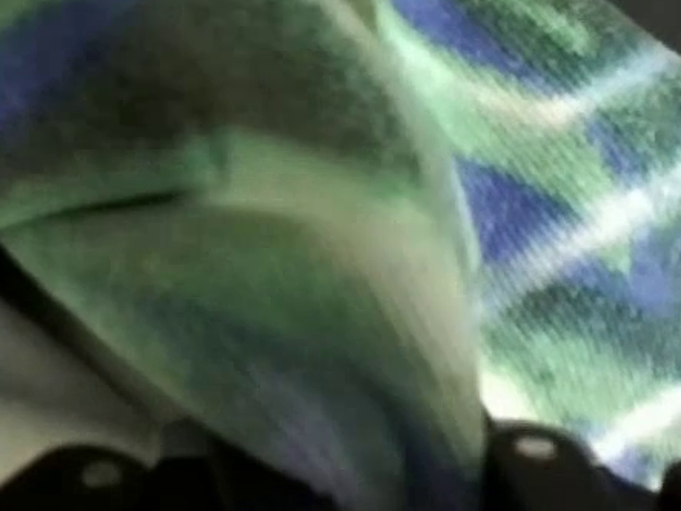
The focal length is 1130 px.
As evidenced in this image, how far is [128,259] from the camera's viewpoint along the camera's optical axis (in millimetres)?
134

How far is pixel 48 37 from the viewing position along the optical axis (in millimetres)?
145

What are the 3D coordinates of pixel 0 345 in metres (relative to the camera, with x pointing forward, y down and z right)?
(0.146, 0.012, -0.046)

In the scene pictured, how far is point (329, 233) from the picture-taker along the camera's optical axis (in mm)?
134

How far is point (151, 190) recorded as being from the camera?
5.51 inches

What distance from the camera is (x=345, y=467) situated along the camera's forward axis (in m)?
0.129

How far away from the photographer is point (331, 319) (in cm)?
13.1

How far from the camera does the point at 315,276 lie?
13.2 cm

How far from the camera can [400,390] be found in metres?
0.131

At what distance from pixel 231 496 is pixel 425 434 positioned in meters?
0.026

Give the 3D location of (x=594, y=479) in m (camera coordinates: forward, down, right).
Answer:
(0.128, 0.024, 0.027)

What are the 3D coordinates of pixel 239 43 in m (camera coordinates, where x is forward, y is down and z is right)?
(0.143, -0.027, -0.013)

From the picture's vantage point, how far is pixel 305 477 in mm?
129

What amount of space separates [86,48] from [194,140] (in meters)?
0.020

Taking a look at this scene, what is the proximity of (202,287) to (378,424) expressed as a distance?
0.026m
